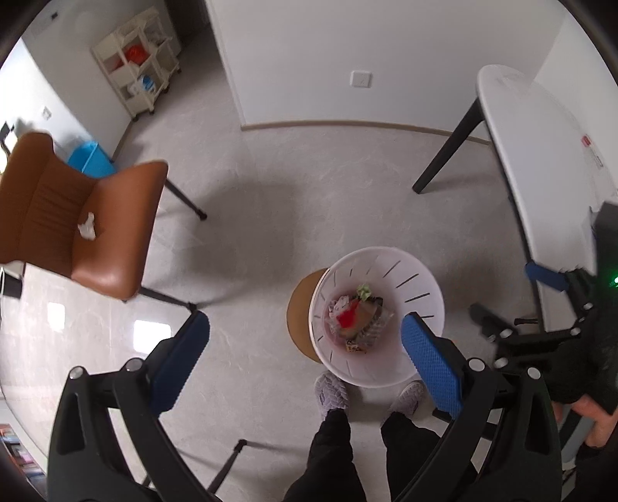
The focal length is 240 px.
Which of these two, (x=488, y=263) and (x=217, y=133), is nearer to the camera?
(x=488, y=263)

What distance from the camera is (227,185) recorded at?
109.1cm

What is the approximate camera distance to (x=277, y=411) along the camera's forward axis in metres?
0.788

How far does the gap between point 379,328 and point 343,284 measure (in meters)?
0.145

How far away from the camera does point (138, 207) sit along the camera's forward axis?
0.559m

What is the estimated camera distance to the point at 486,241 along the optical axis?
954mm

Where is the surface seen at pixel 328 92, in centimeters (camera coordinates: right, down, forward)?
(11.9, -78.3, 97.6)

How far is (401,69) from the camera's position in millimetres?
792

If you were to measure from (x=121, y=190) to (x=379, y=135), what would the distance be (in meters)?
1.237

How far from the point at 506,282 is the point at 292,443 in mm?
1254

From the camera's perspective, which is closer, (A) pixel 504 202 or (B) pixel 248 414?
(B) pixel 248 414

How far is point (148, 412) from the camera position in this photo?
0.151 ft

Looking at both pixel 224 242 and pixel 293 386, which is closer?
pixel 293 386

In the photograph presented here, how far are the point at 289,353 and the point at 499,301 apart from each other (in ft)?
3.345

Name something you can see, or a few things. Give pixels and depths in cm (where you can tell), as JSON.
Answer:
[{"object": "brown chair", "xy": [112, 246], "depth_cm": 52.3}, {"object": "crumpled tissue", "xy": [87, 229]}]

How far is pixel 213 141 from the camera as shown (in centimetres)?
119.2

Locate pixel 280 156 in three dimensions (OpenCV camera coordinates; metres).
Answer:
(-0.118, -0.479, 1.128)

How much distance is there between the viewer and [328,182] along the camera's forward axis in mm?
1071
